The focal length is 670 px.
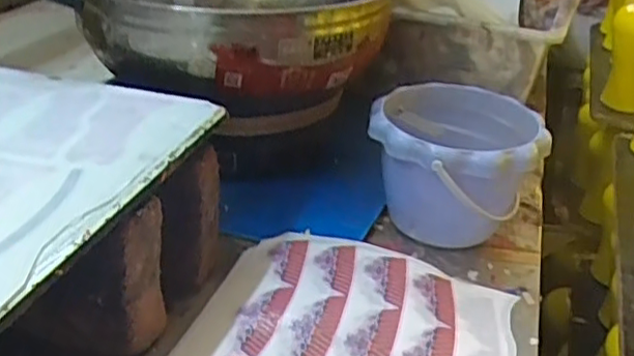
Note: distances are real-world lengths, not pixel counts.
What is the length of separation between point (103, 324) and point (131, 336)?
0.068ft

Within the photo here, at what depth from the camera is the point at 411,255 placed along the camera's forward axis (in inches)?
24.39

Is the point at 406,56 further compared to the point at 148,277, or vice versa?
the point at 406,56

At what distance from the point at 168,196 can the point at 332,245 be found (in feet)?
0.616

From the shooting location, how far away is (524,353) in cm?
52.5

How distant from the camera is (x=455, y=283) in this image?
0.593 m

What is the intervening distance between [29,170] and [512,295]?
39.9 centimetres

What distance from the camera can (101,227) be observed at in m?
0.401

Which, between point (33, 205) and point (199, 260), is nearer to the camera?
point (33, 205)

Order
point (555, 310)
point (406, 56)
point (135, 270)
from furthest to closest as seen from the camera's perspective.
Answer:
point (555, 310)
point (406, 56)
point (135, 270)

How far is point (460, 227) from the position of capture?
24.99 inches

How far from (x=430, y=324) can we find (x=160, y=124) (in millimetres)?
259

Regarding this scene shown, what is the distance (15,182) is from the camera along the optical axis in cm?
42.7

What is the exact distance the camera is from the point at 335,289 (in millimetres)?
561

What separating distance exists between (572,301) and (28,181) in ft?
3.487

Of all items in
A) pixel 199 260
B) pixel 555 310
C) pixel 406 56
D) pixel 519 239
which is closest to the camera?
pixel 199 260

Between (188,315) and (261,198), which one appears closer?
(188,315)

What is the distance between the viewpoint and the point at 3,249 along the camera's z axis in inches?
14.50

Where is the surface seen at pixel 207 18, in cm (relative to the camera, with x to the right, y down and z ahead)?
(-9.2, -13.5, 56.8)

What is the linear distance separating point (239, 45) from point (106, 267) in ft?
0.764

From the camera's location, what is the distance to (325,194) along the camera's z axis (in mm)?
700

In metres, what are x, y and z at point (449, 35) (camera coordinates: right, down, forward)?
(0.167, -0.180, 0.852)

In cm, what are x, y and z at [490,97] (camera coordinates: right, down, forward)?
(17.8, -8.2, 69.1)
